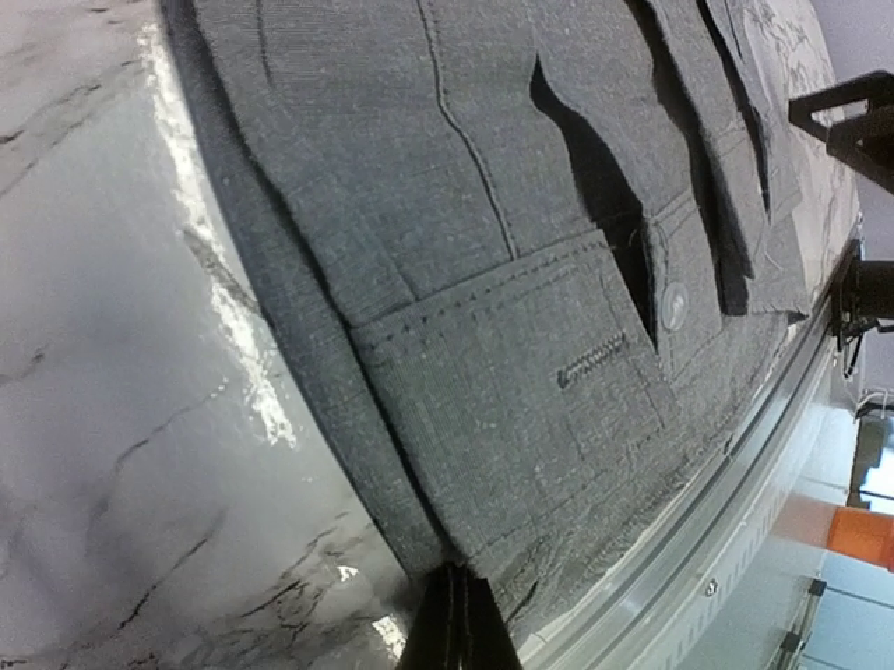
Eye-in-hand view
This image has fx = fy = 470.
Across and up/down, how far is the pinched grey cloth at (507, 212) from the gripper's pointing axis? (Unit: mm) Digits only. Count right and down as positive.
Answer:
(9, -74)
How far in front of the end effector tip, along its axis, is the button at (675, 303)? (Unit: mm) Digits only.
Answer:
47
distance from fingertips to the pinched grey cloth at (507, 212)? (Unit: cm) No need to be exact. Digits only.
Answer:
8
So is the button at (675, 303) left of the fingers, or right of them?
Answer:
right
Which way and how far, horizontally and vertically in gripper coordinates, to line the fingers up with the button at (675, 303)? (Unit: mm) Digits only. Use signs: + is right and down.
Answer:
(57, -49)
